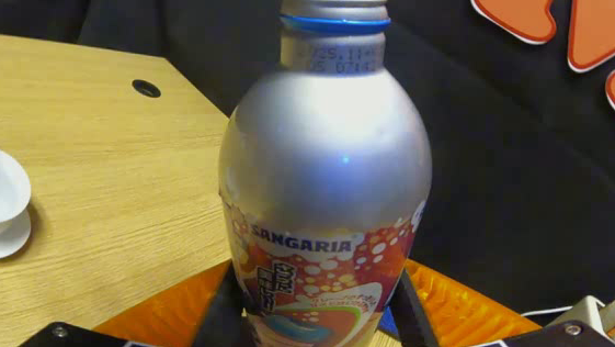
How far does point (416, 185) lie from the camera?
0.274ft

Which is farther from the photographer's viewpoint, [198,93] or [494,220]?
[198,93]

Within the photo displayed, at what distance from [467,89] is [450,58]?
0.048 metres

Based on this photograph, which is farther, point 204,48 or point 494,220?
point 204,48

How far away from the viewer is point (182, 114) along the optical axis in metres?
0.482

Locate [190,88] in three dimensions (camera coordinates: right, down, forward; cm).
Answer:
(-20.5, -16.1, 56.9)

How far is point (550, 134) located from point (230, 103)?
48.0cm

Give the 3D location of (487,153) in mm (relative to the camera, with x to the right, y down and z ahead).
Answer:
(219, -21, 391)

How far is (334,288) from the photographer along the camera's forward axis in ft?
0.306

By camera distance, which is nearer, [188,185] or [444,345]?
[444,345]

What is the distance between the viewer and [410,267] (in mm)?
139

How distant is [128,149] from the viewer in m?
0.360

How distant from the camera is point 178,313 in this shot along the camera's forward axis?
0.360ft

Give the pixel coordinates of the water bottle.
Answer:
[323,193]

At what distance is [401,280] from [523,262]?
39.4 centimetres

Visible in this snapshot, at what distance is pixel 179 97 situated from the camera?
52.4 cm

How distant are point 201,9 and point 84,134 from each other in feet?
1.007

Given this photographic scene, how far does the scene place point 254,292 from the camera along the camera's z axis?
0.355 ft
